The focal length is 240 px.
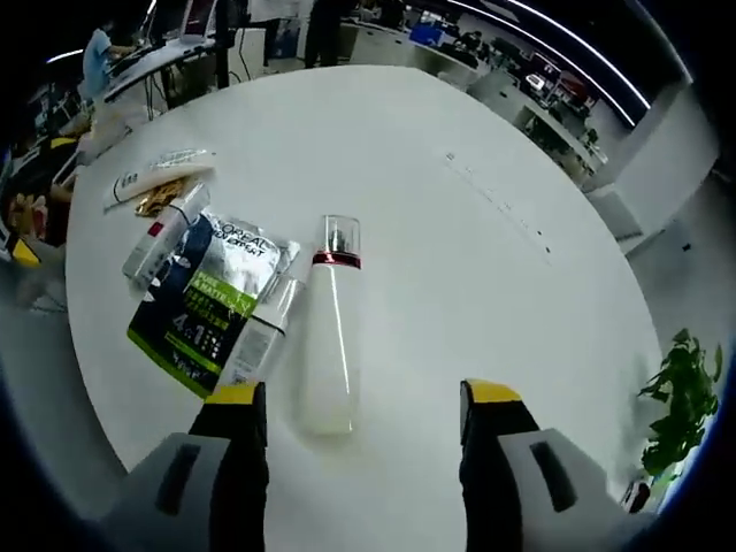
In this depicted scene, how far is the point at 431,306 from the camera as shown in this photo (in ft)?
0.726

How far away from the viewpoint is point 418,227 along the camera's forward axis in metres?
0.263

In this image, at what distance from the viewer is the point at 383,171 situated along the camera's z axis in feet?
0.968

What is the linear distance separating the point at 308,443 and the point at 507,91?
2275 millimetres

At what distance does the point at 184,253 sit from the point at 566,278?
1.708 ft

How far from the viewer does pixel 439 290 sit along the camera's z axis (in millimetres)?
231

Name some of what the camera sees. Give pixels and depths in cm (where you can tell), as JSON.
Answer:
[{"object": "large white tube", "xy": [147, 178]}, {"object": "green-and-black sachet pack", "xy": [205, 301], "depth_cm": 17.0}, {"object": "desk", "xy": [161, 55]}, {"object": "potted plant", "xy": [676, 404]}, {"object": "slim white tube", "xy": [260, 332], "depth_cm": 15.0}, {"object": "small white-and-red bottle", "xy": [159, 239], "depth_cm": 16.0}]

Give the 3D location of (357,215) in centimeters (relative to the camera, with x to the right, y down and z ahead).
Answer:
(-0.8, -6.4, 25.1)

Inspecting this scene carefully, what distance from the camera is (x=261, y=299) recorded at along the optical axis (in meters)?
0.180

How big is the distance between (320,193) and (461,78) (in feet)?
10.087

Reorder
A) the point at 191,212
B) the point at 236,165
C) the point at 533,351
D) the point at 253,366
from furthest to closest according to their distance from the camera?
the point at 236,165 > the point at 533,351 > the point at 191,212 > the point at 253,366

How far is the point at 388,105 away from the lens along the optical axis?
414 millimetres

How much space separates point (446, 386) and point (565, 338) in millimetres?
218

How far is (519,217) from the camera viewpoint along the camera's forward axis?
33.2cm

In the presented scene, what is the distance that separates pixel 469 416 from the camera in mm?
79

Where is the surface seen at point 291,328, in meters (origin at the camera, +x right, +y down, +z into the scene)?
(-0.058, 0.041, 0.184)

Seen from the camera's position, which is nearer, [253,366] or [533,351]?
[253,366]

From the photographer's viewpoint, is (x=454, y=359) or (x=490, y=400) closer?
(x=490, y=400)
